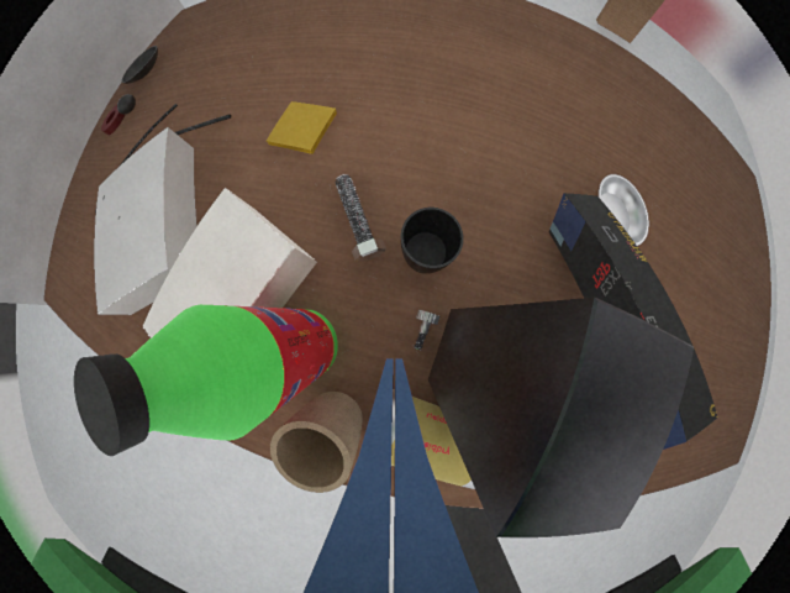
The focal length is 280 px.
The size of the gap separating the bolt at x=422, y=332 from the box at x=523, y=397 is 0.9 centimetres.
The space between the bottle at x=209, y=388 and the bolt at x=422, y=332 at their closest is 6.8 centimetres.
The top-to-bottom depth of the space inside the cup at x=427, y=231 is 5.1 centimetres.
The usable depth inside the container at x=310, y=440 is 8.1 centimetres.
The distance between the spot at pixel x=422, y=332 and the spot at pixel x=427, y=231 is 8.9 centimetres.
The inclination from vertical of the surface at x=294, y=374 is 0 deg.
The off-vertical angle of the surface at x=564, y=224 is 0 deg.
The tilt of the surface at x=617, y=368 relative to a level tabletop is 0 deg.
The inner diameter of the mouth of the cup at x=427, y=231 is 4.2 centimetres.
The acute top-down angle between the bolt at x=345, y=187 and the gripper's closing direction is 69 deg.
